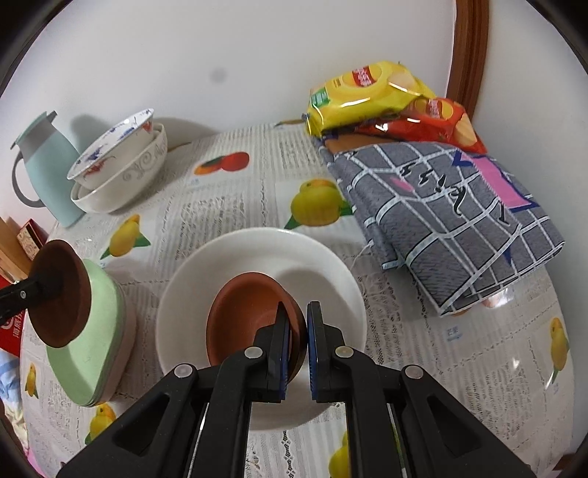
Question: is pixel (419,149) further away than 9cm from cam
Answer: yes

Question: Tell me the distance from the camera to pixel (313,295). Use cm. No need to be exact. Number only.
Answer: 15

Question: Need to know the nearer one: pixel (311,332) or pixel (312,375).
Answer: pixel (312,375)

